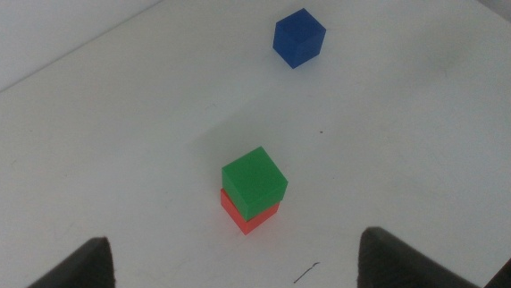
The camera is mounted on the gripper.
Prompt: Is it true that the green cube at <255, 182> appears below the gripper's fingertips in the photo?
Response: No

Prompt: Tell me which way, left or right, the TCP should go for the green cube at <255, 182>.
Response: Right

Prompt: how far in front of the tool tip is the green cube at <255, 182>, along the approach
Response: 10.5 in

